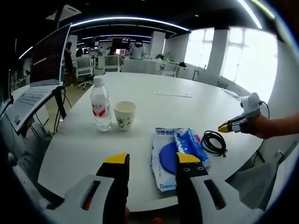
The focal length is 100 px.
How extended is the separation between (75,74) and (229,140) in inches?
154.92

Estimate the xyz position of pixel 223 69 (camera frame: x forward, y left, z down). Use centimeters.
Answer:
(230.0, -224.3, -130.5)

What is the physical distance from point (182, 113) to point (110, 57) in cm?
268.2

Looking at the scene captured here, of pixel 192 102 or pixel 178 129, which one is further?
pixel 192 102

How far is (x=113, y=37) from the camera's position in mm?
4444

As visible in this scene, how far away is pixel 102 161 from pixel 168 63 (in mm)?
2821

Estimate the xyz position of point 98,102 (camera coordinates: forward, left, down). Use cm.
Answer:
(24.0, 14.7, -2.5)

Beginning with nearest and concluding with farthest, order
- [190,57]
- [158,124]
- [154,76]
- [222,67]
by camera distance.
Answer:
[158,124], [154,76], [222,67], [190,57]

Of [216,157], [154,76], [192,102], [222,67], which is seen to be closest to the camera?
[216,157]

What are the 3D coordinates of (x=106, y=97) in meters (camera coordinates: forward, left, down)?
(0.257, 0.128, -0.040)

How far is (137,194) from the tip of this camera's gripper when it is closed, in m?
0.14

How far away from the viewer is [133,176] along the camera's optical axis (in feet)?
0.64

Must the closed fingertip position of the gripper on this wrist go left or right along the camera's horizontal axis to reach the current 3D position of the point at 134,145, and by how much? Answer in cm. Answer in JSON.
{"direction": "left", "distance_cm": 5.0}

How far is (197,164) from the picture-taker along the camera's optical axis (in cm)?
8.2

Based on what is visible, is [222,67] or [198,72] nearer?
[222,67]

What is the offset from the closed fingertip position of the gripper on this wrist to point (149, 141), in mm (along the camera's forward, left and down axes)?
(174, 6, 46)

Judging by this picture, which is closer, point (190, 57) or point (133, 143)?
point (133, 143)

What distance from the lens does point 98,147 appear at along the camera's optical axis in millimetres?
244

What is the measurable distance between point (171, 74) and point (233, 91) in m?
1.95

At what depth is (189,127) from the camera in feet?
1.27

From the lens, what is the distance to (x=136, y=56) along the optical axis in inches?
102.84

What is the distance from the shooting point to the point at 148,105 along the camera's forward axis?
49.4cm

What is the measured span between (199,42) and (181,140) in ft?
14.90

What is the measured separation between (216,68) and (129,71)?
2854 mm

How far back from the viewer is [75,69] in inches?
85.85

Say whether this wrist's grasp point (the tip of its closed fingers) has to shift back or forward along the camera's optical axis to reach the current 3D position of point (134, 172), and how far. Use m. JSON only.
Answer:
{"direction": "forward", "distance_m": 0.081}

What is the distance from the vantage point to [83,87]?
240.8 cm
